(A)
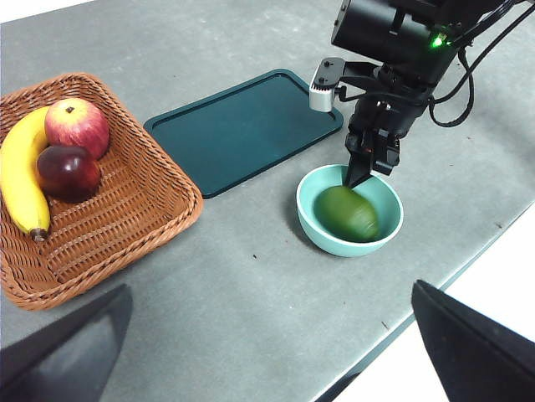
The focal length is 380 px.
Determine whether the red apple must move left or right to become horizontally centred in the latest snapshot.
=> Right.
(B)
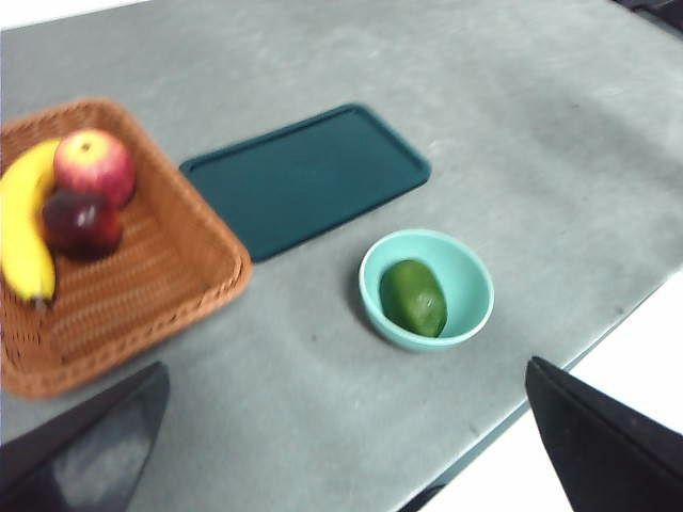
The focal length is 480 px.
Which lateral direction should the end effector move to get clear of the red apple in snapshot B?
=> Right.
